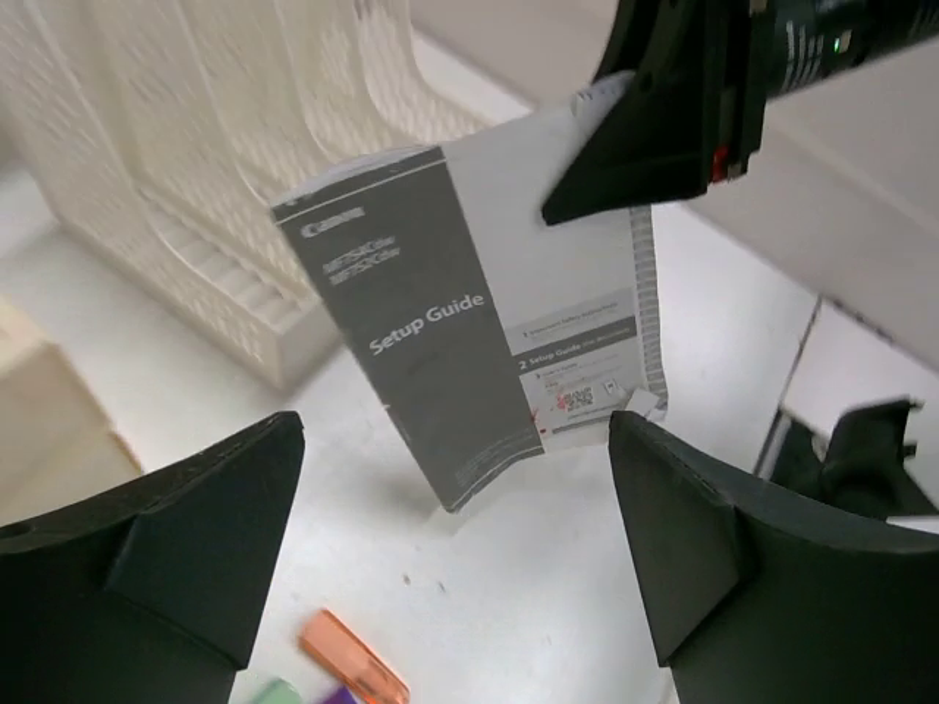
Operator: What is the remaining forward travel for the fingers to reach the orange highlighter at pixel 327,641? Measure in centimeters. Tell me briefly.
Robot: 1.2 cm ahead.
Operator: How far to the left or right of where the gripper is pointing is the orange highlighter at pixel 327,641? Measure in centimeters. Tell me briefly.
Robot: Approximately 9.1 cm left.
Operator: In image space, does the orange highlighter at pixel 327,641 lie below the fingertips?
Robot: Yes.
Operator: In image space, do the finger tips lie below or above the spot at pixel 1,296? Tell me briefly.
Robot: In the frame, the finger tips are below the spot at pixel 1,296.
